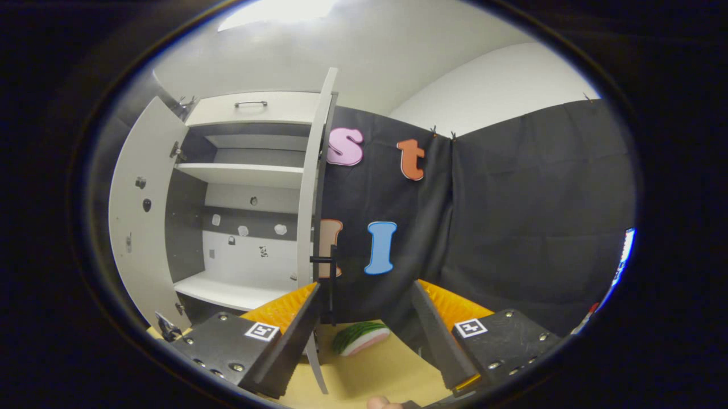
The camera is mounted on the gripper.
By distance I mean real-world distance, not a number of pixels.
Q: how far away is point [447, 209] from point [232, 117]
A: About 114 cm
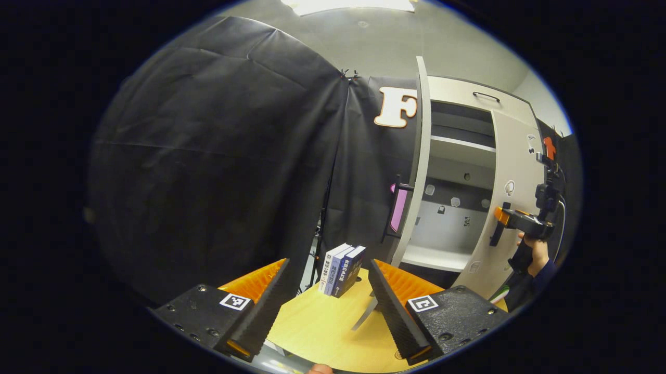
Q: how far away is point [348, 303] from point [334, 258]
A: About 25 cm
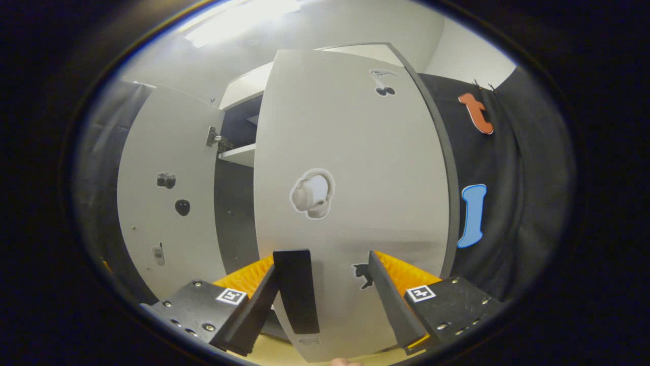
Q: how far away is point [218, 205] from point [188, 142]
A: About 19 cm
